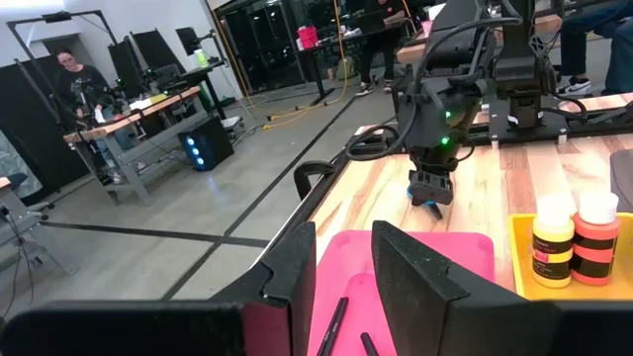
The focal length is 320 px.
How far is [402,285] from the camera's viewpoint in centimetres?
7.9

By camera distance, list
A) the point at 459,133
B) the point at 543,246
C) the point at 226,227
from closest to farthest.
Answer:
the point at 543,246, the point at 459,133, the point at 226,227

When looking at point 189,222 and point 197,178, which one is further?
point 197,178

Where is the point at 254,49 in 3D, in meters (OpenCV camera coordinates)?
(-1.095, -2.251, 5.478)

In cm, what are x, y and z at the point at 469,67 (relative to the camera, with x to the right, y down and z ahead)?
(18.2, -13.7, 38.3)

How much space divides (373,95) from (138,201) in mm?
3132

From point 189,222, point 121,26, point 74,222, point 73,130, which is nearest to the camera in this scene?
point 189,222

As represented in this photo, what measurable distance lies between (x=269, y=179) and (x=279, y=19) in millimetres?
3426

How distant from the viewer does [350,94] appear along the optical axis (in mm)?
4609

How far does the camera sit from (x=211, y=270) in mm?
2029

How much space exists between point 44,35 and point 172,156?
211.5 centimetres

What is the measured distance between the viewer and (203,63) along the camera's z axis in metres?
3.98

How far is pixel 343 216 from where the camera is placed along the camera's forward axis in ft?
1.89

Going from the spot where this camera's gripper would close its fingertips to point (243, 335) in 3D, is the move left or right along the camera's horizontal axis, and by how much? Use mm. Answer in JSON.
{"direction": "left", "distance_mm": 18}

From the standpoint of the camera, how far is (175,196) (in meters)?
3.33

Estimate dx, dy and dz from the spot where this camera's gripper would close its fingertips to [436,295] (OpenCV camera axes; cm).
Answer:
(1.3, 0.3, -4.8)

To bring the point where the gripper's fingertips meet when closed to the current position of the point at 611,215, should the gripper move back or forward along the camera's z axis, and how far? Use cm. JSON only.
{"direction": "forward", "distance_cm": 17.8}

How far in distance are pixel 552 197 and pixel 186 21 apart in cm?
581.9

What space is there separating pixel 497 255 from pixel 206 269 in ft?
6.45

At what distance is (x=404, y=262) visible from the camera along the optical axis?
0.08 meters

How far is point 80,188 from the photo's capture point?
469.1 cm

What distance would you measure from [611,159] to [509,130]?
0.24 m

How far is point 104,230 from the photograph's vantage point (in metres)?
3.12

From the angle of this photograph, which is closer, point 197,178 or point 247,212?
point 247,212

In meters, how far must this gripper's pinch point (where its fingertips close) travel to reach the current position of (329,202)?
0.52

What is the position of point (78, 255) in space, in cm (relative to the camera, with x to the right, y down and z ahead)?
(-211.3, 65.7, 279.0)

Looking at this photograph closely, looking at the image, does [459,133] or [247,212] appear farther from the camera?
[247,212]
